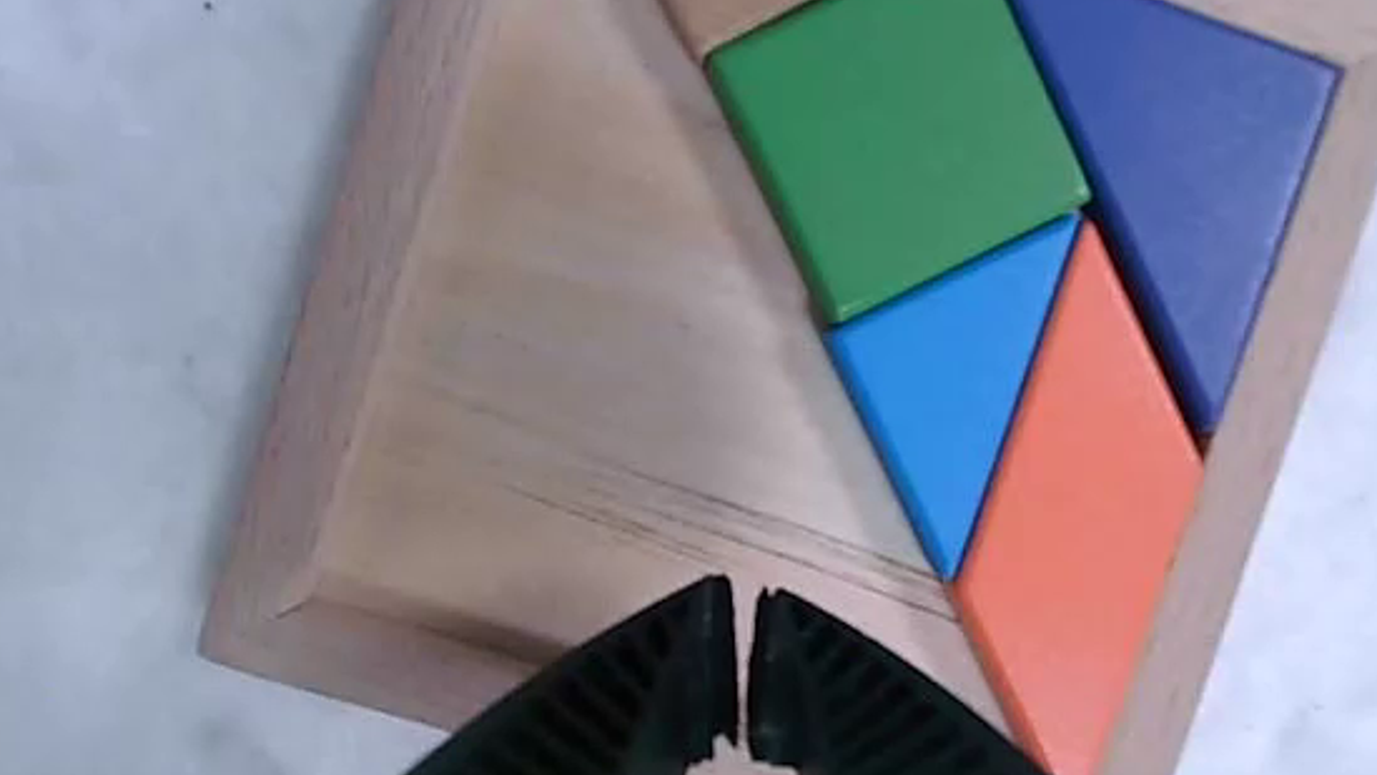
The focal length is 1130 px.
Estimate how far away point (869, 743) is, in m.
0.10
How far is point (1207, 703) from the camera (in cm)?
15.1
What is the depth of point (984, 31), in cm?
13.3
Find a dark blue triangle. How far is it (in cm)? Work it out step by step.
Pixel: (1187, 116)
Edge pixels: (1095, 190), (1330, 95)
Size in pixels = √((1330 − 1095)² + (190 − 95)²) = 253 px
Actual size ≈ 3.1 cm
Depth = focal length × actual size ÷ size in pixels = 1130 × 3.1 ÷ 253 = 13.8 cm
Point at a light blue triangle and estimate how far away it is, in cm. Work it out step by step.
Pixel: (959, 379)
Edge pixels: (831, 333), (1016, 398)
Size in pixels = √((1016 − 831)² + (398 − 333)²) = 196 px
Actual size ≈ 2.4 cm
Depth = focal length × actual size ÷ size in pixels = 1130 × 2.4 ÷ 196 = 13.8 cm
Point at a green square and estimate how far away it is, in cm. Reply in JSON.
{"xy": [901, 116], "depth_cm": 13.3}
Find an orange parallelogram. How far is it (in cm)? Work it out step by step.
Pixel: (1087, 517)
Edge pixels: (995, 480), (1177, 544)
Size in pixels = √((1177 − 995)² + (544 − 480)²) = 193 px
Actual size ≈ 2.4 cm
Depth = focal length × actual size ÷ size in pixels = 1130 × 2.4 ÷ 193 = 14.1 cm
